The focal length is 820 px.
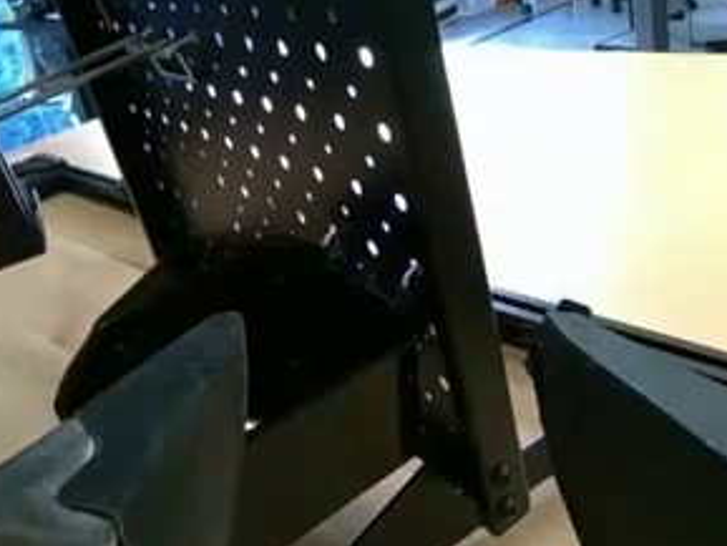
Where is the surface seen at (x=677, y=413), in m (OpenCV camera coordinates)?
(0.028, 0.013, 0.076)

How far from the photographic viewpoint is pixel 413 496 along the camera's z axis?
0.967 ft

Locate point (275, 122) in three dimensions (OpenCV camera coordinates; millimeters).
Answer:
(-33, -57, 301)

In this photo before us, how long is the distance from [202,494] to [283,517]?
17.9 cm

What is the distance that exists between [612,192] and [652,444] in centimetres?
52.1

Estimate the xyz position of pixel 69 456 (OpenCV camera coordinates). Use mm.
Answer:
(-24, 15, 67)

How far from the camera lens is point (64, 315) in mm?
539

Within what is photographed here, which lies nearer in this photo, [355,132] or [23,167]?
[355,132]

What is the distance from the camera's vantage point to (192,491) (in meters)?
0.08

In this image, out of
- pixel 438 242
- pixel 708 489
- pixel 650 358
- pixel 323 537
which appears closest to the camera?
pixel 708 489

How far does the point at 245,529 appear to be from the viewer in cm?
24.7

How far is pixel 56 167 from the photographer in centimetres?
78.9

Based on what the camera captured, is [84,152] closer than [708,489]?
No

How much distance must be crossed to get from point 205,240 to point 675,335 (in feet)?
0.80

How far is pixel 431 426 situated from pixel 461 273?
64 mm

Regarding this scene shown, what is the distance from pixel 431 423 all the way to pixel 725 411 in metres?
0.21

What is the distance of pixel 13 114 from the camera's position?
330 mm

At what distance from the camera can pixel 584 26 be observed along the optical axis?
4085 mm

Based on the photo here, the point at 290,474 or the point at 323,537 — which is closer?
the point at 290,474

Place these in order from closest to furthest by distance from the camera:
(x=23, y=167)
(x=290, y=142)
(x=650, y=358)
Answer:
(x=650, y=358) → (x=290, y=142) → (x=23, y=167)

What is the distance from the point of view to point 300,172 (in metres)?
0.30

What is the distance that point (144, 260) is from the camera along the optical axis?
0.59m

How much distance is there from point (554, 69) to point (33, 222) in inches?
25.35
